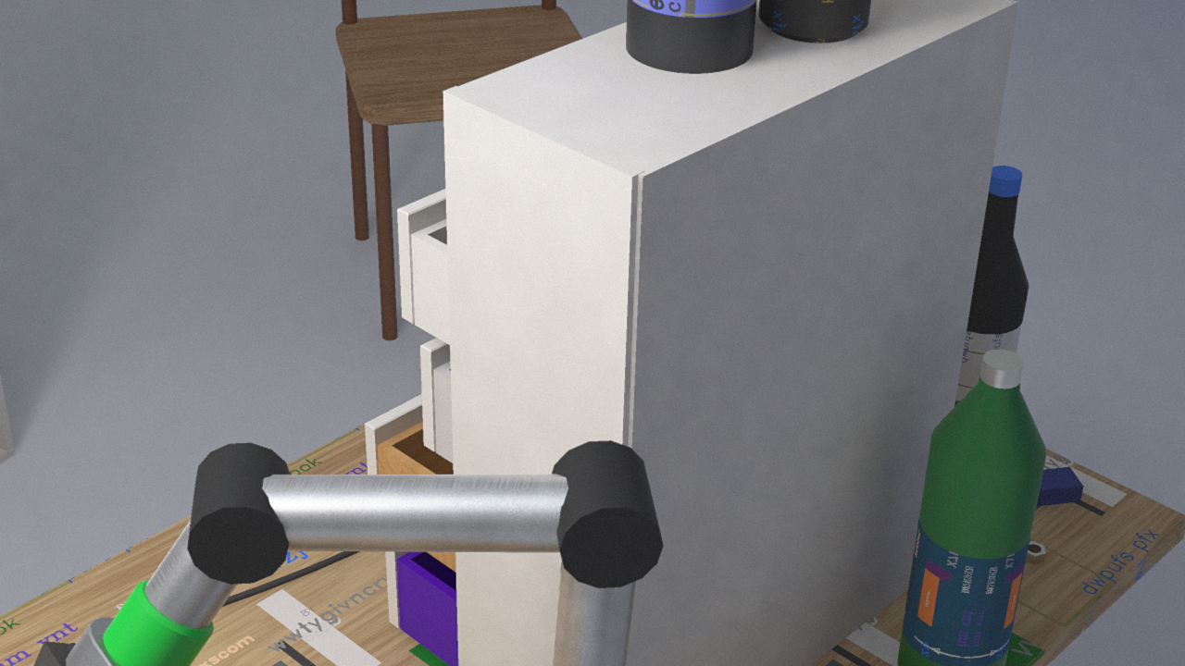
Input: I need to know which of the nut seen at [1035, 553] and the spot at [372, 99] is farther from the camera. Answer in a sentence.
Output: Of the nut seen at [1035, 553] and the spot at [372, 99], the one sitting further away is the spot at [372, 99].
Input: Work out how far the bottle seen at [974, 524] is from the camera's viewpoint. Answer in a sentence.
Output: The depth of the bottle seen at [974, 524] is 4.4 feet.
Input: If I'm looking through this camera, how far away is the spot at [1178, 437]? Answer in a sentence.
Output: The spot at [1178, 437] has a depth from the camera of 9.8 feet.
Input: Tell me the distance between the camera and the spot at [404, 558]. Answer in a sentence.
Output: The distance between the lens and the spot at [404, 558] is 4.8 feet.
Input: How far from the camera would you say the spot at [422, 560] is? Answer in a sentence.
Output: The range from the camera to the spot at [422, 560] is 4.8 feet.
Input: Camera-to-spot at [106, 607] range? Answer in a sentence.
Output: From where the picture was taken, the spot at [106, 607] is about 5.0 feet away.
Input: Looking at this photo, what's the depth of the spot at [716, 191]? Answer in a sentence.
Output: The camera is separated from the spot at [716, 191] by 3.6 feet.
Input: So how far away from us is the spot at [763, 620] in this picture? Answer in a sentence.
Output: The scene depth at the spot at [763, 620] is 4.5 feet.
